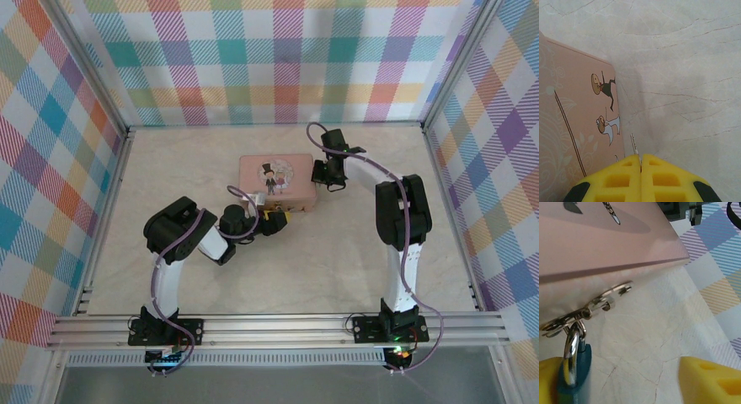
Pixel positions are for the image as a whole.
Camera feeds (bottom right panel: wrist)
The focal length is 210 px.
Compared with the fingertips, the padlock at 575,389 sits off to the side by 17 millimeters left.
The padlock at 575,389 lies at roughly 72 millimeters from the camera.
